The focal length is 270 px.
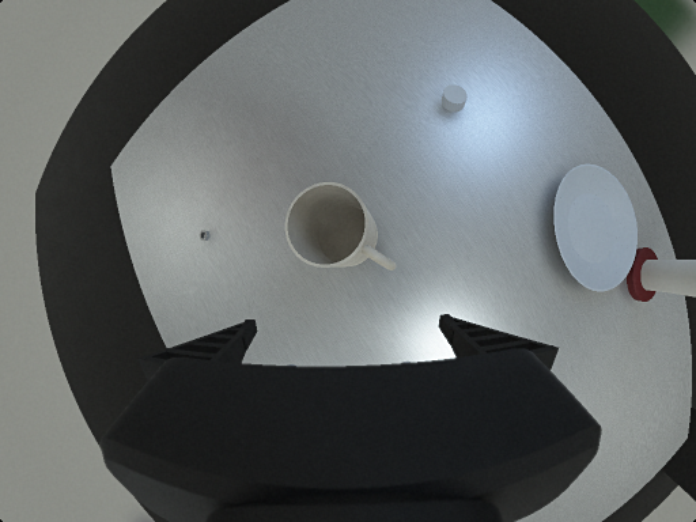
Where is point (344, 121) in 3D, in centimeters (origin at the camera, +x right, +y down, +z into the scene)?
(-0.5, -20.6, 36.2)

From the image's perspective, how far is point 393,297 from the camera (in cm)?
34.6

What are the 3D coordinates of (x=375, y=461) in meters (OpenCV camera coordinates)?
(0.005, 0.036, 0.039)

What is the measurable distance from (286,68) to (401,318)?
455mm

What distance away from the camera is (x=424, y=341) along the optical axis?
1.106 feet

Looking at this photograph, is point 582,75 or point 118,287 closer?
point 582,75

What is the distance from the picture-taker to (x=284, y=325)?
37.5 cm

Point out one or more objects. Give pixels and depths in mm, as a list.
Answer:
- plate (594, 227): 282 mm
- mug (332, 227): 359 mm
- cap (454, 98): 308 mm

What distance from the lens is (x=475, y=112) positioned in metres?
0.33

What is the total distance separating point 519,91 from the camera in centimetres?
30.8

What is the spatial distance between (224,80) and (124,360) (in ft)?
7.92

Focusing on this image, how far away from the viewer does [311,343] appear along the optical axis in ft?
1.21

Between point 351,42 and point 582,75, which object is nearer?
point 351,42

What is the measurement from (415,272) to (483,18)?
50.2 centimetres

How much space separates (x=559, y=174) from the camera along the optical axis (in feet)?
0.98

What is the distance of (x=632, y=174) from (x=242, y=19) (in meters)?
2.60

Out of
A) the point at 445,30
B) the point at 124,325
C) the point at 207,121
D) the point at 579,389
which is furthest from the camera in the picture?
the point at 124,325

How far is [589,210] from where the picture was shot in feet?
0.93
